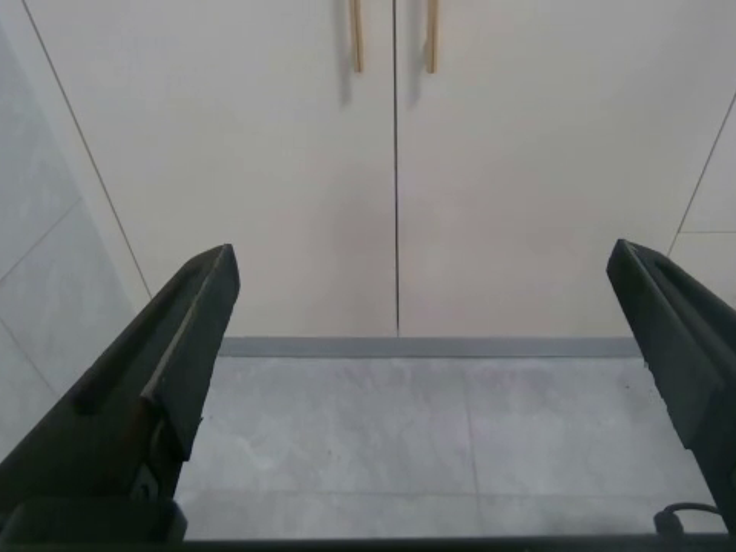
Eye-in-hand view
Q1. Which is farther out, the point at (x=371, y=307) or the point at (x=546, y=111)?
A1. The point at (x=371, y=307).

Q2. Which is farther out, the point at (x=439, y=103) or the point at (x=154, y=261)?
A2. The point at (x=154, y=261).

Q3. The point at (x=144, y=128): more than 1000 mm from the lens or not?
A3. No.

Q4. what's the real distance the point at (x=722, y=160) to the point at (x=546, y=111)
A4. 259 mm.

Q5. Give an estimate of the distance between the point at (x=371, y=307) and the point at (x=439, y=103).
A5. 360 mm.

